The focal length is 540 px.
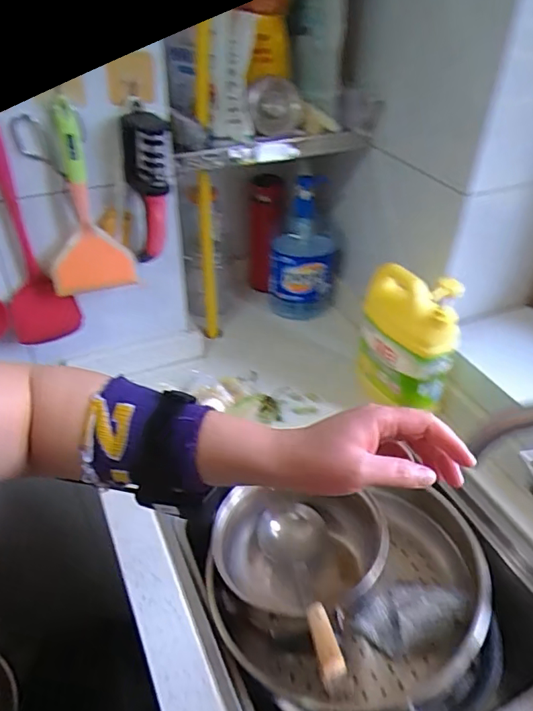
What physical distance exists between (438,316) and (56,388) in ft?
1.60

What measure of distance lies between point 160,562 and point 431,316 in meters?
0.47

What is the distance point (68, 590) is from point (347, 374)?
26.25 inches

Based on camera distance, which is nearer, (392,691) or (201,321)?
(392,691)

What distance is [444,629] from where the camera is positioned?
62.5 centimetres

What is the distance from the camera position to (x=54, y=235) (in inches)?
30.63

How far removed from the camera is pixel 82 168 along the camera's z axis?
72.1 centimetres

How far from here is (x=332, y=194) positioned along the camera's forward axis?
38.79 inches

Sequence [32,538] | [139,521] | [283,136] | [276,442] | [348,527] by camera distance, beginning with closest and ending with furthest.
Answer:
[276,442] → [139,521] → [348,527] → [283,136] → [32,538]

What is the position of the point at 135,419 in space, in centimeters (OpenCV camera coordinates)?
(-10.3, 5.0, 42.2)

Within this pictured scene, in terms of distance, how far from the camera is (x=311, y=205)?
103.0 centimetres

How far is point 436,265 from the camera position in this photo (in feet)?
3.14

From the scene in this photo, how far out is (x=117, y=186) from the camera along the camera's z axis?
2.532ft

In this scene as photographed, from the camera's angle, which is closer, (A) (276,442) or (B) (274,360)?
(A) (276,442)

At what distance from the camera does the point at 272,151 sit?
91.9cm

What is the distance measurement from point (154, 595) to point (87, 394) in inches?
12.71

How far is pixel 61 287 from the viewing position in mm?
800

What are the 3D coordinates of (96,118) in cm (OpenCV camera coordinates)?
(-23.2, -32.3, 73.3)

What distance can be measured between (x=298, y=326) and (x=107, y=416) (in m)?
0.71

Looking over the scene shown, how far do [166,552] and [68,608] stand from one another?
49.3cm

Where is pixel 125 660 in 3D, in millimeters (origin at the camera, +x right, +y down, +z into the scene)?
(-273, 591, 1045)

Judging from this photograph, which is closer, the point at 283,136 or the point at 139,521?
the point at 139,521

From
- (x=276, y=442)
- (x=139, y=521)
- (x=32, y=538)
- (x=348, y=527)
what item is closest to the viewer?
(x=276, y=442)
